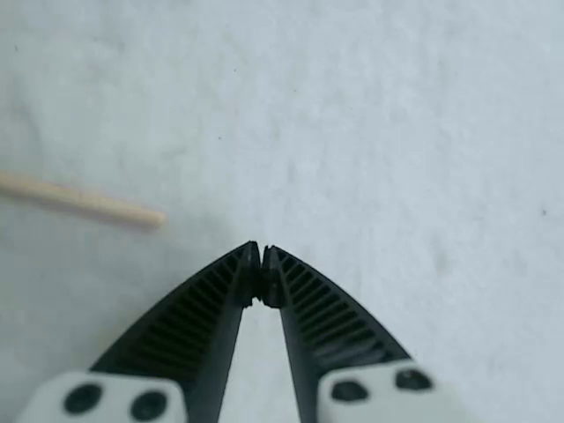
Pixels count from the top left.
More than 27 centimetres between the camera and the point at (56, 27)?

no

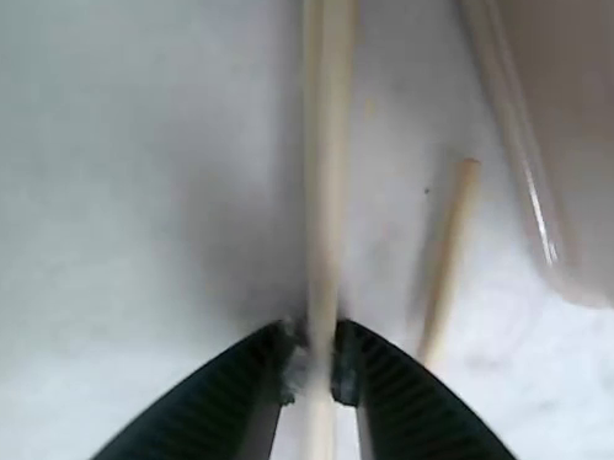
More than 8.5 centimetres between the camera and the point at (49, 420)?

yes

